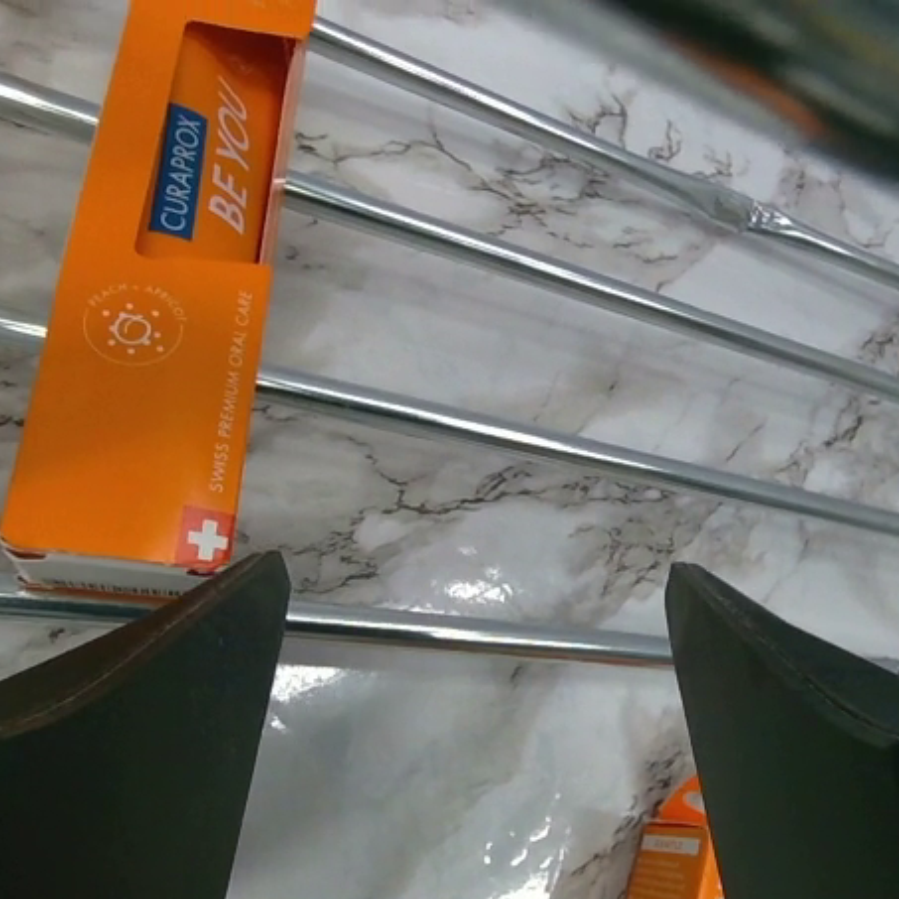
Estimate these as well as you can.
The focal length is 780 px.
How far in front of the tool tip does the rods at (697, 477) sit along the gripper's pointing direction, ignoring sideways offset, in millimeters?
~96 mm.
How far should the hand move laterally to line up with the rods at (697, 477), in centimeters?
7.4 cm to the right.
